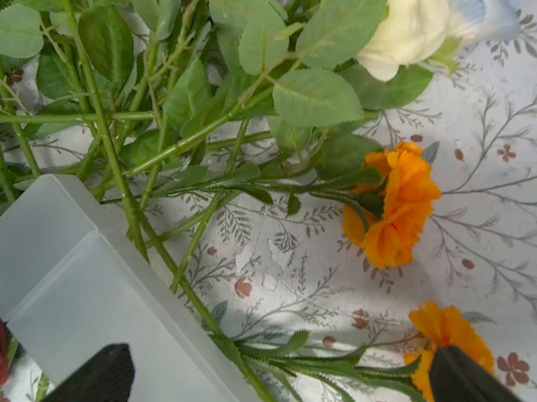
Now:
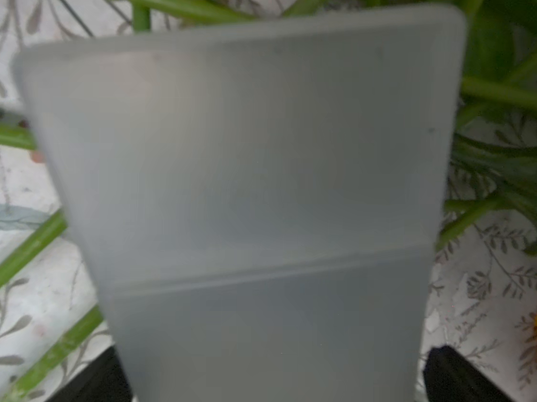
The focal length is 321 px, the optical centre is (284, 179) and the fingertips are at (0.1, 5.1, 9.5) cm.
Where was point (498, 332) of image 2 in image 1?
[327, 261]
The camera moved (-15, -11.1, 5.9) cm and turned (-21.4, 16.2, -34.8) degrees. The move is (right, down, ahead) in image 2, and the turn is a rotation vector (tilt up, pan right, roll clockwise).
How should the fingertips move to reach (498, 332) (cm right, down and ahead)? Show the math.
In image 1: (327, 261)
Lens distortion: small
Corrected for the turn = (327, 261) rotated by (21.4, -16.2, 34.8) degrees = (222, 128)
Parallax in x = 222 - 498 = -276 px
Pixels from centre = 222 - 284 = -62 px
Depth = (focal length * move right - pixels from centre * move ahead) / parallax = (321 * (-15) - (-62) * 5.9) / (-276) = (-4815 - (-365.8)) / (-276) = -4449.2 / (-276) = 16.1 cm
Right of the camera ~ 10.8 cm
Down from the camera ~ 7.2 cm
Offset = (right, down, depth) - fingertips = (10.8, 7.2, 16.1) - (0.1, 5.1, 9.5) = (10.7, 2.1, 6.6) cm
Between the fingers? no
